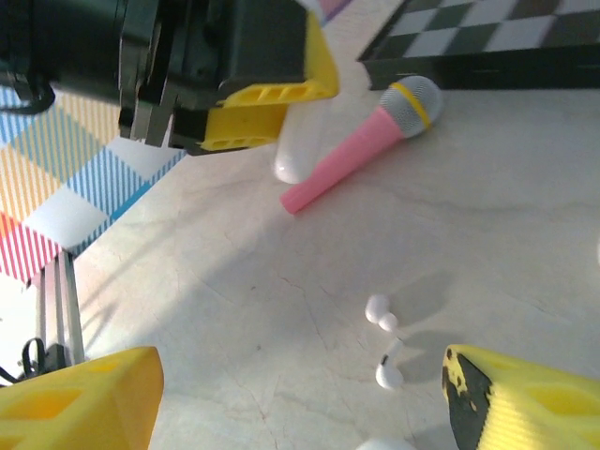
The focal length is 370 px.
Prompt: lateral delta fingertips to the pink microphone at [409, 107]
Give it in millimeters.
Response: Right: 97 mm.

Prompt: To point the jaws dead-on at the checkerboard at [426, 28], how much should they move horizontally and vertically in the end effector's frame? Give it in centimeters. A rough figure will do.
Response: Right: 13 cm; up: 9 cm.

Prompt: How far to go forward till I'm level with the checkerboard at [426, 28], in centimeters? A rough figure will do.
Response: About 36 cm.

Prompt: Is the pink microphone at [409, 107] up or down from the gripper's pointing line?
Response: Up.

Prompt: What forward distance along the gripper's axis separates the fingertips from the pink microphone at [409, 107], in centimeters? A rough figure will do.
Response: About 27 cm.

